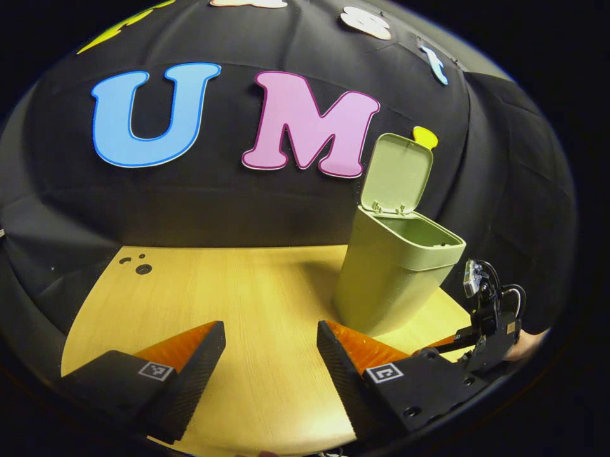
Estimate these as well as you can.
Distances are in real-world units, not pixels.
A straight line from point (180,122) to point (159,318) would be 19.0 inches long.
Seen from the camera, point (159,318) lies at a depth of 12.3 inches.
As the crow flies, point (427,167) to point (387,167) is 4.9 inches.
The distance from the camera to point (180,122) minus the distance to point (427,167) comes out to -3.7 inches.
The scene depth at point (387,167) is 15.3 inches.
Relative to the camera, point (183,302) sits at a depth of 14.9 inches.
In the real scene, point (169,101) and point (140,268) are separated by 19.9 inches, point to point.
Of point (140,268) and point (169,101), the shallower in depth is point (169,101).
